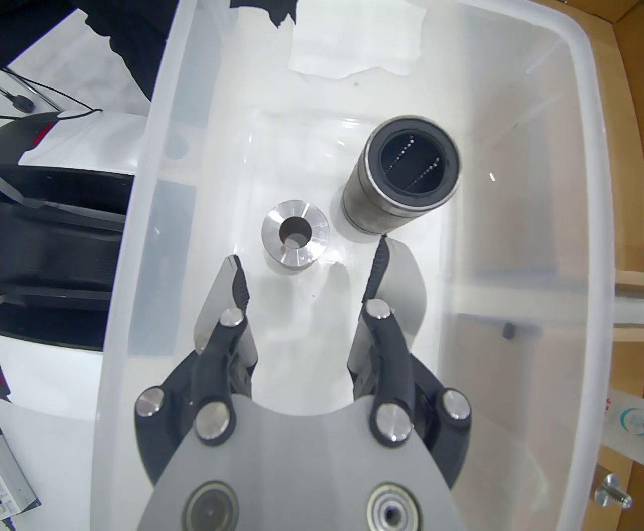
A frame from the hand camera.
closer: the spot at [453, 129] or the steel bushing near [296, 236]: The steel bushing near [296, 236].
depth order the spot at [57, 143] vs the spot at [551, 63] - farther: The spot at [57, 143].
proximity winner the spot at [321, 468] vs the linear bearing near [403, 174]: The spot at [321, 468].
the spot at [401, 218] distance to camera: 12.9 centimeters.
